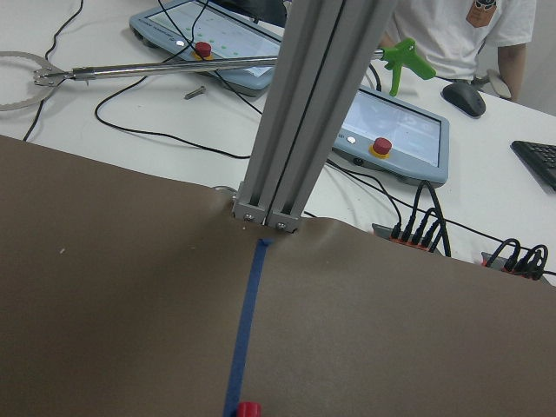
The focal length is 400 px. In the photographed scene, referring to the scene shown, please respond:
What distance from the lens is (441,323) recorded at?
38.7cm

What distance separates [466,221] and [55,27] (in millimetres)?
805

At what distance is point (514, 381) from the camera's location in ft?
1.204

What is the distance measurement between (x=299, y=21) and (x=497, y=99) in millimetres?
958

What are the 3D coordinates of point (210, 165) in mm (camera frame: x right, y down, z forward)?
(-101, -67, 603)

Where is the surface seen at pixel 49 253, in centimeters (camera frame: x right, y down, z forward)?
(-18.7, 3.5, 33.0)

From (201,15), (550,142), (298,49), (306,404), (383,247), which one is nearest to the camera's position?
(298,49)

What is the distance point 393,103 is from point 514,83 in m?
0.892

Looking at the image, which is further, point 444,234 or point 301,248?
point 444,234

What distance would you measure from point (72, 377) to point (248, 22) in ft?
2.653

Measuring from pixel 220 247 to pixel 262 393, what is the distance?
0.134 metres

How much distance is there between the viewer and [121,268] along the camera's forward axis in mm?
338

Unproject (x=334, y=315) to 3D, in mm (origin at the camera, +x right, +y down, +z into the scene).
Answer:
(50, 95, 362)

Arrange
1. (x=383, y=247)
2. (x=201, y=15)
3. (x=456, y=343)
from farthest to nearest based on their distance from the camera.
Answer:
(x=201, y=15) > (x=383, y=247) > (x=456, y=343)

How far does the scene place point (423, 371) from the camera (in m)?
0.349

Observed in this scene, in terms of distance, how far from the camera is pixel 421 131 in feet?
2.501

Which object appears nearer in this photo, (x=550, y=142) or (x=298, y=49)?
(x=298, y=49)

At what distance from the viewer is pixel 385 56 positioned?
82.1cm

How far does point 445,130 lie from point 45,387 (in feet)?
2.466

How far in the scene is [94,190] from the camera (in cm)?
38.2

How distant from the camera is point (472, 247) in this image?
0.633 m

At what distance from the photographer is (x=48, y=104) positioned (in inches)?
23.48

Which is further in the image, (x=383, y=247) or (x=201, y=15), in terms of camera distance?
(x=201, y=15)
